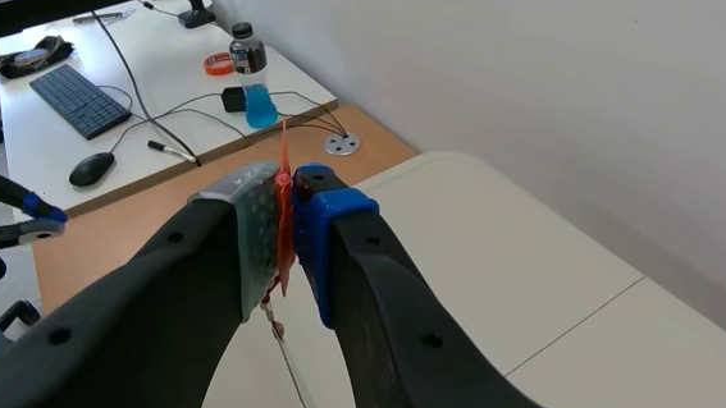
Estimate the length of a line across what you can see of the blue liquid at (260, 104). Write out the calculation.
Physical span ≈ 9.5 cm
Opposite edges: (260, 84), (262, 128)
Span in pixels = sqrt((262 - 260)^2 + (128 - 84)^2) = 44 px
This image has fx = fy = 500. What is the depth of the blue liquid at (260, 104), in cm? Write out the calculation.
Depth = focal length * physical span / span in pixels = 500 * 9.5 / 44 = 108.0 cm
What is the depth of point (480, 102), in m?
0.77
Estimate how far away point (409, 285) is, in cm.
7.7
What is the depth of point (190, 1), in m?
1.57
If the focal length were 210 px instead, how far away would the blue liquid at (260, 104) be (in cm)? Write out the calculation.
Depth = focal length * physical span / span in pixels = 210 * 9.5 / 44 = 45.3 cm
